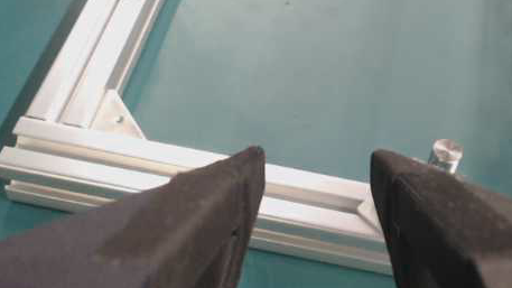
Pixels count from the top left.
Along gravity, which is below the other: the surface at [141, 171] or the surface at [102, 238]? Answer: surface at [141, 171]
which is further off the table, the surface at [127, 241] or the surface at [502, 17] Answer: surface at [127, 241]
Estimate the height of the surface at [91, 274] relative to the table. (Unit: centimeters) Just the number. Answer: 24.8
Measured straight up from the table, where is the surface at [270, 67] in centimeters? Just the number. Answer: 0.0
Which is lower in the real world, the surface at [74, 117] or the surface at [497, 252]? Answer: surface at [74, 117]
